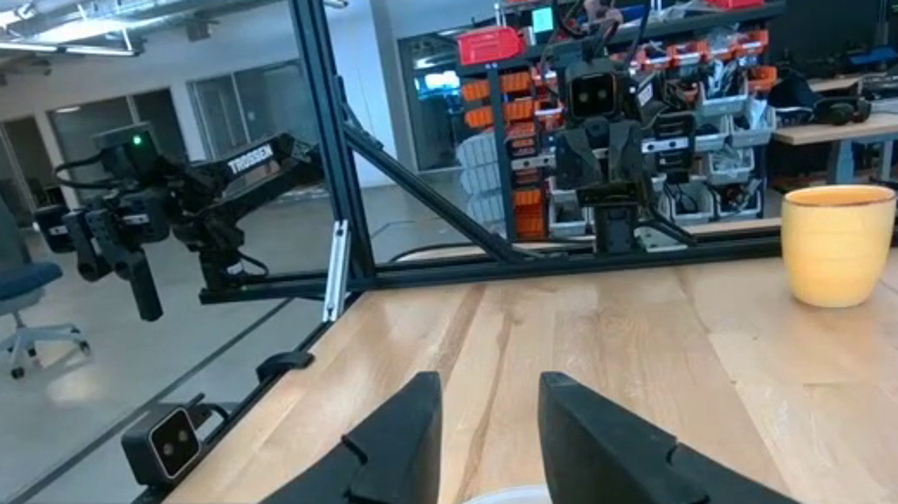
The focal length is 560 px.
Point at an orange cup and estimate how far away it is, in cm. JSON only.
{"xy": [838, 216], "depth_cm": 48.9}
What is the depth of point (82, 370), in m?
3.257
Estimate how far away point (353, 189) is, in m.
0.780
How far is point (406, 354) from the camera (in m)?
0.591
